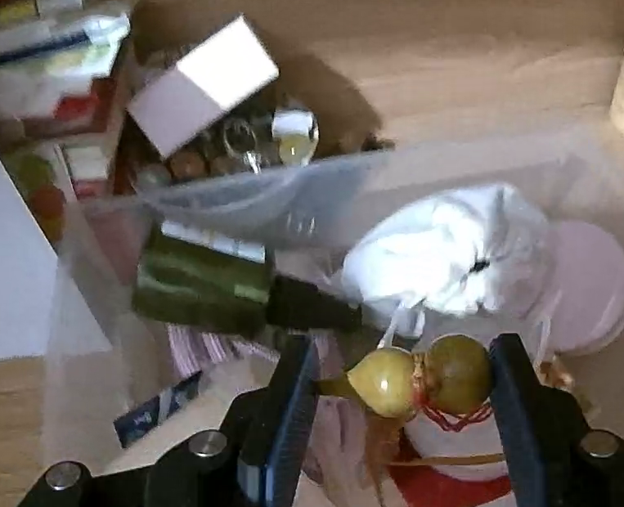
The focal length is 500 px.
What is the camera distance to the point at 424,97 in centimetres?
29.9

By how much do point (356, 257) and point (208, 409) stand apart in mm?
83

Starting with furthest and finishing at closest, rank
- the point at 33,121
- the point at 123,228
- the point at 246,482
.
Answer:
the point at 123,228, the point at 33,121, the point at 246,482

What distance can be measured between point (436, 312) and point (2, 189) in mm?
162

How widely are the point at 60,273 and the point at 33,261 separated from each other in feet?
0.099

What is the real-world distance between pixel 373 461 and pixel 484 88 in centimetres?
24.5

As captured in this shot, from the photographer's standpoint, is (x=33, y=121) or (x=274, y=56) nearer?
(x=33, y=121)

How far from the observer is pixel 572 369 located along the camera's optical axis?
0.568 ft

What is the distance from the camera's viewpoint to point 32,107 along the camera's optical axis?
15.5 centimetres

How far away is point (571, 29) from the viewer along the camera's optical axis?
27.4 cm

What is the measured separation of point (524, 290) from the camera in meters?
0.166

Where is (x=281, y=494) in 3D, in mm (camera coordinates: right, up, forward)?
(-6, -39, 75)

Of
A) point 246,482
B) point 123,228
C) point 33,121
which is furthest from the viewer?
point 123,228

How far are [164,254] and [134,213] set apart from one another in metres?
0.042

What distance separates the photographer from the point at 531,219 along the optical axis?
167mm

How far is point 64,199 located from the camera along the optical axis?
0.629ft

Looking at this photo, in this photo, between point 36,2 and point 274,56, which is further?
point 274,56

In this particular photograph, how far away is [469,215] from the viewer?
0.162 meters

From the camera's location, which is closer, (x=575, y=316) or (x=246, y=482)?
(x=246, y=482)

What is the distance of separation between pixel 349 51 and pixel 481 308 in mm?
171

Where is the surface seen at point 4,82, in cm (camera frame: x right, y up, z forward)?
(-11.6, 6.0, 15.3)

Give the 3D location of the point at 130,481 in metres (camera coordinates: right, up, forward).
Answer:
(-0.034, -0.040, 0.079)

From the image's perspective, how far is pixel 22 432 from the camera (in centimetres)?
21.1
